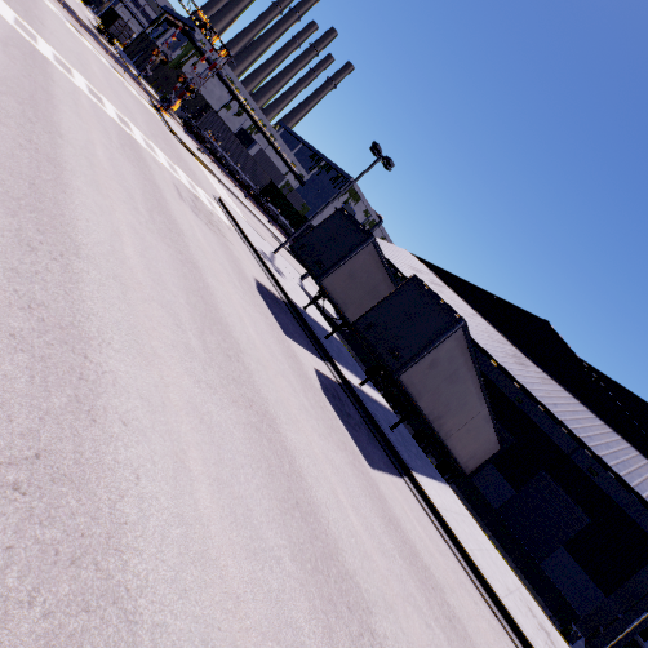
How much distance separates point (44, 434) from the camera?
3.47m

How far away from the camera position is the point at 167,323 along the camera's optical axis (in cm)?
683

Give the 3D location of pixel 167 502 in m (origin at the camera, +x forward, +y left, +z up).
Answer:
(4.08, 1.46, -1.65)

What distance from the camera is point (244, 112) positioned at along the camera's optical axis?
65.6 metres

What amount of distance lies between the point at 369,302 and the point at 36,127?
509 inches

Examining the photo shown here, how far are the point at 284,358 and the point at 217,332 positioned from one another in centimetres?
324

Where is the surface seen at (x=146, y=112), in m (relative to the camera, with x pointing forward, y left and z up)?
(28.36, 12.52, 14.98)

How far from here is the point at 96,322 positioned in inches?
204

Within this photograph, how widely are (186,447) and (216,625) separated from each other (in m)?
1.82

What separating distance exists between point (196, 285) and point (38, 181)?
367 cm

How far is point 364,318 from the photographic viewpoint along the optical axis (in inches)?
560

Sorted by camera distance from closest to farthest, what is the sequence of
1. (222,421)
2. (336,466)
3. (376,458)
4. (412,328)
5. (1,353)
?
(1,353) < (222,421) < (336,466) < (376,458) < (412,328)

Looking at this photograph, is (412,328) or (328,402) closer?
(328,402)

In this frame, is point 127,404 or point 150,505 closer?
point 150,505

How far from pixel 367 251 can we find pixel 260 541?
12.5 meters

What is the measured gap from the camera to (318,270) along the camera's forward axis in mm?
15888

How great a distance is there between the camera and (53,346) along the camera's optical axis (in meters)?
4.26

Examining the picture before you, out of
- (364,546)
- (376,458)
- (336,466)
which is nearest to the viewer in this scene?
(364,546)

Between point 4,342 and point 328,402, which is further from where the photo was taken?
point 328,402

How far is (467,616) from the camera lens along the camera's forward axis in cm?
882

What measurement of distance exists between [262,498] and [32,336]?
3240 mm

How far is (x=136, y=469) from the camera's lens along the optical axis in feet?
13.3

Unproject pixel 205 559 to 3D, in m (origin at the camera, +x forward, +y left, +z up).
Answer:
(3.99, 1.07, -2.11)
